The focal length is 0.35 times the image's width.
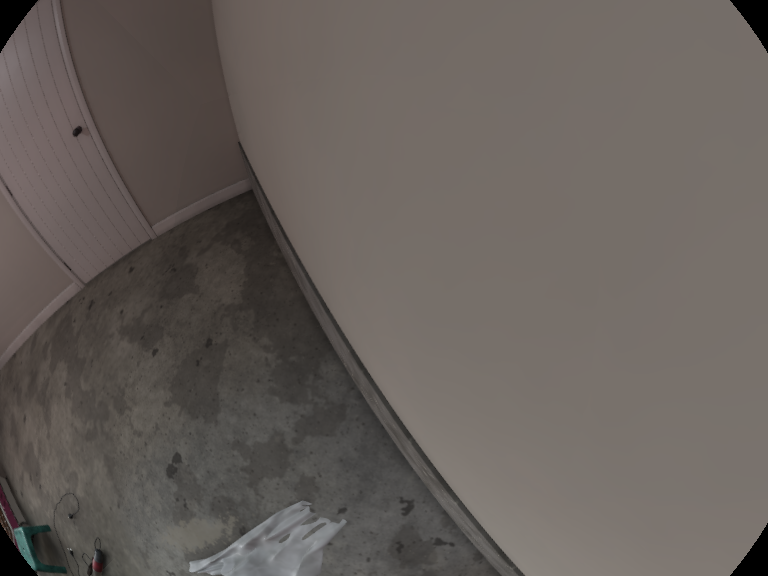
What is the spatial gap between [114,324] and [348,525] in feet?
5.661

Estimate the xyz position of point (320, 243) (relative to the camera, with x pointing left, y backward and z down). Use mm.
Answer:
(118, -490, -83)

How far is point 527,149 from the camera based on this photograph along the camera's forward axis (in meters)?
0.087

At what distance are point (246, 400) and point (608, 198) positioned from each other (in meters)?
1.230

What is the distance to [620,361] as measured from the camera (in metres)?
0.083

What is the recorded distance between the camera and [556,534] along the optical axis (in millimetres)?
170

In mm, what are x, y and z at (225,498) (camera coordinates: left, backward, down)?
(636, -724, 845)

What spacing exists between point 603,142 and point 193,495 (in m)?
1.419

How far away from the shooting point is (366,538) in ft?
2.290

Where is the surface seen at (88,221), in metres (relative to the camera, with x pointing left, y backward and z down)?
(2.021, -1.013, -0.455)

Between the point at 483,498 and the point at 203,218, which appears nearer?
the point at 483,498

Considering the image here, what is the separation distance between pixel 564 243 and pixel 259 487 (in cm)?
118.8

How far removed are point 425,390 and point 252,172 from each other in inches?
53.77

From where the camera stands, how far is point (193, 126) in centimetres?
117.5

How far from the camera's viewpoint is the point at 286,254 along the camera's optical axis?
46.50 inches

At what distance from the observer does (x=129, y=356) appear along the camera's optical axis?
1.000m

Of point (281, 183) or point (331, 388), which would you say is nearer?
point (281, 183)

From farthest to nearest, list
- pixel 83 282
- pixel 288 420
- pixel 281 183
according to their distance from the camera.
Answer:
1. pixel 83 282
2. pixel 288 420
3. pixel 281 183

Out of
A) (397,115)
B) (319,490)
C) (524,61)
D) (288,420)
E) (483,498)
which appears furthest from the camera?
(288,420)

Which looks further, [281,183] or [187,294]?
[187,294]

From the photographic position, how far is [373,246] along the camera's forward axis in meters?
0.272

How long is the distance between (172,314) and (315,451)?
3.470 feet

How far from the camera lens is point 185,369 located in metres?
1.016
